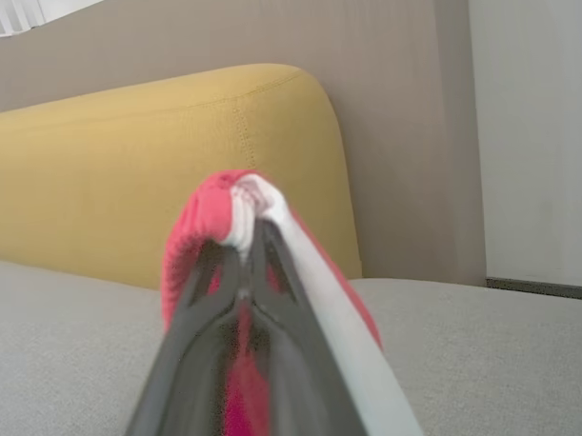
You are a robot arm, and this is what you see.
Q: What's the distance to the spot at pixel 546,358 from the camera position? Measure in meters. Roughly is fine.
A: 0.49 m
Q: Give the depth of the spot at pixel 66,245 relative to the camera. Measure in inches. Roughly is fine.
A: 40 in
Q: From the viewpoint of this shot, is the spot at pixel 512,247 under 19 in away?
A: No
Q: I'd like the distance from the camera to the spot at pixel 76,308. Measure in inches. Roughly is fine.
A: 31 in
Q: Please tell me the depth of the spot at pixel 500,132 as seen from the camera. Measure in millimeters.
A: 1022 mm
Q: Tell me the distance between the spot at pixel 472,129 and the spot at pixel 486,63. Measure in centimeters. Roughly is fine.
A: 14 cm
